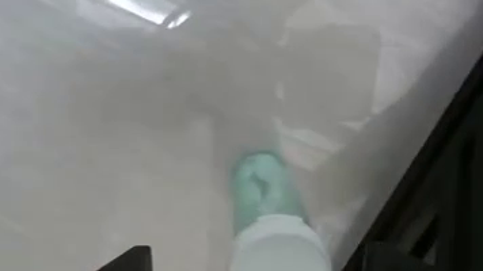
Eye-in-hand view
**How far is the fingertip position from the point @ (272, 244) in centimeters? No need to be exact. Use a full sentence.**
The point @ (272, 244) is located 1 centimeter from the end effector's fingertips.

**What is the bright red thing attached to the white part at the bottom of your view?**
The thing next to the white part is teal, not red.

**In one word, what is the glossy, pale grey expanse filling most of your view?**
Surface

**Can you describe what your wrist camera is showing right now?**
I see a pale, shiny surface with soft reflections and a bright patch of light near the top. A teal and white object reaches up from the bottom edge, and there is something dark along the right side. The picture is rather blurry.

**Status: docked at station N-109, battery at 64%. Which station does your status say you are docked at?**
Station N-109

